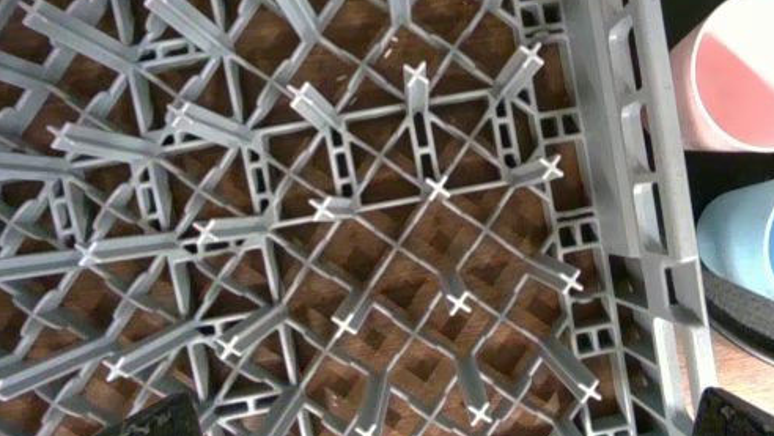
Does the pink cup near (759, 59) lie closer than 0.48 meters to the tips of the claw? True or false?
True.
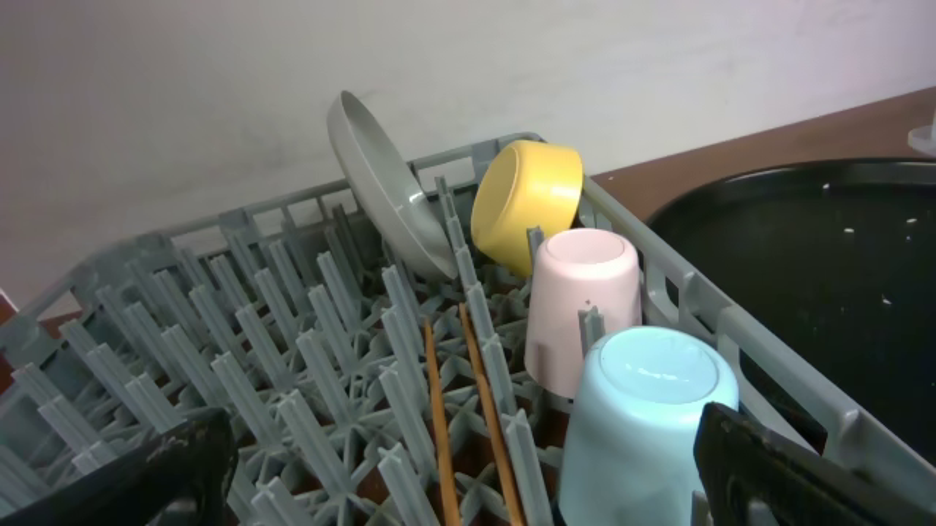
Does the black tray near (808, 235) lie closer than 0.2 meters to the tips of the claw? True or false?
False.
